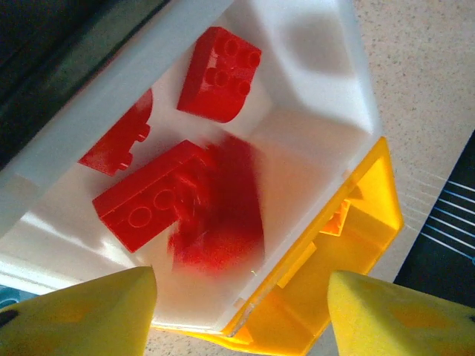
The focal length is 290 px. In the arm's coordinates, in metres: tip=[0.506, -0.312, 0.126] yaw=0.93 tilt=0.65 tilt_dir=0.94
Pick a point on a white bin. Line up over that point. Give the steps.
White bin: at (312, 67)
Where the gripper would land: (146, 185)
Offset right in the image ≈ 0.085 m
Offset up in the image ≈ 0.056 m
Image right, in the arm's axes = (cos(yaw), sin(yaw)) = (cos(0.93), sin(0.93)) = (0.598, 0.802)
Image up, in the arm's axes = (-sin(yaw), cos(yaw)) = (-0.802, 0.598)
Move = offset right · image right + offset up · image up = 0.085 · (0.598, 0.802) + 0.056 · (-0.802, 0.598) = (0.006, 0.102) m
Goal = tip + move = (0.506, -0.312) + (0.006, 0.102) = (0.512, -0.210) m
Length of the move = √(0.006² + 0.102²) = 0.102 m
Lined up before moving (within 0.02 m)? 0.102 ≥ 0.02, so no
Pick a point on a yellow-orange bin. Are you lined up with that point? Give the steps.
Yellow-orange bin: at (375, 215)
Where the gripper would land: (146, 185)
Offset right in the image ≈ 0.173 m
Offset up in the image ≈ -0.066 m
Image right, in the arm's axes = (cos(yaw), sin(yaw)) = (cos(0.93), sin(0.93)) = (0.598, 0.802)
Image up, in the arm's axes = (-sin(yaw), cos(yaw)) = (-0.802, 0.598)
Move = offset right · image right + offset up · image up = 0.173 · (0.598, 0.802) + (-0.066) · (-0.802, 0.598) = (0.156, 0.099) m
Goal = tip + move = (0.506, -0.312) + (0.156, 0.099) = (0.662, -0.213) m
Length of the move = √(0.156² + 0.099²) = 0.185 m
Lined up (within 0.02 m)? 0.185 ≥ 0.02, so no
